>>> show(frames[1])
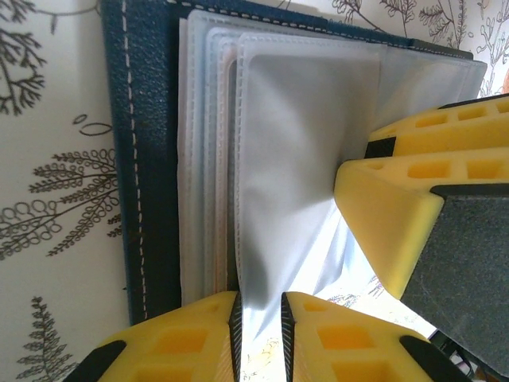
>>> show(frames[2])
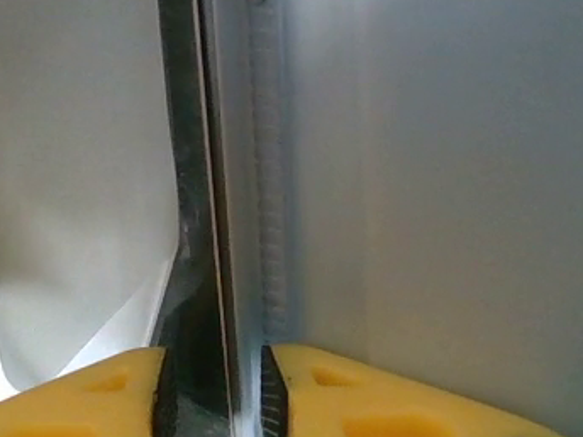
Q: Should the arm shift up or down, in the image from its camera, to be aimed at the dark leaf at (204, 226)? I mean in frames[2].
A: Up
